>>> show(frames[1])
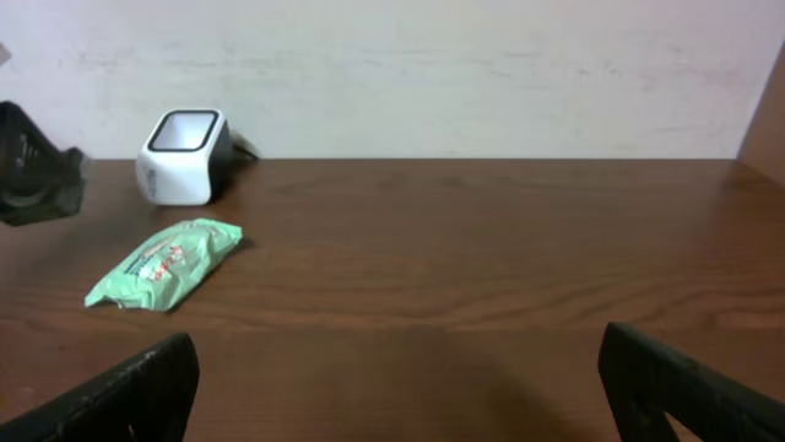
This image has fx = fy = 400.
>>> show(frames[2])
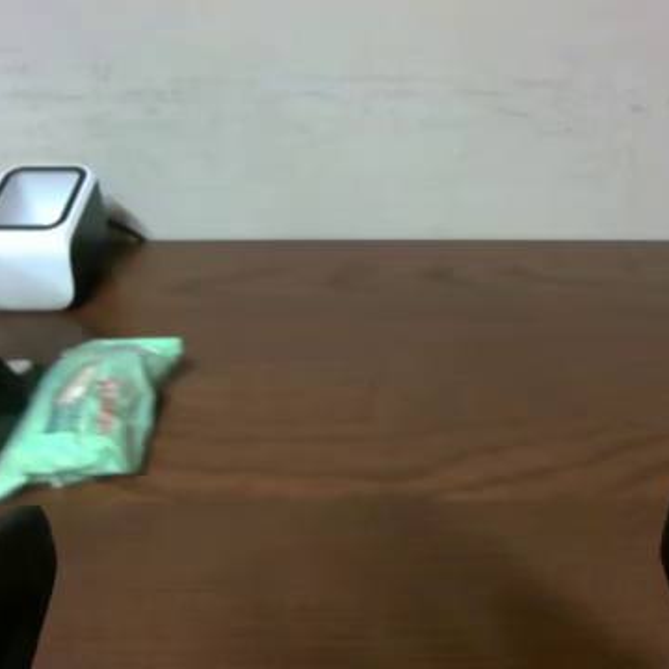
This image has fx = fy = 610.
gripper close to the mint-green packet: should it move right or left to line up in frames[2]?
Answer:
left
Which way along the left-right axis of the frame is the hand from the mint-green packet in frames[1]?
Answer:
right
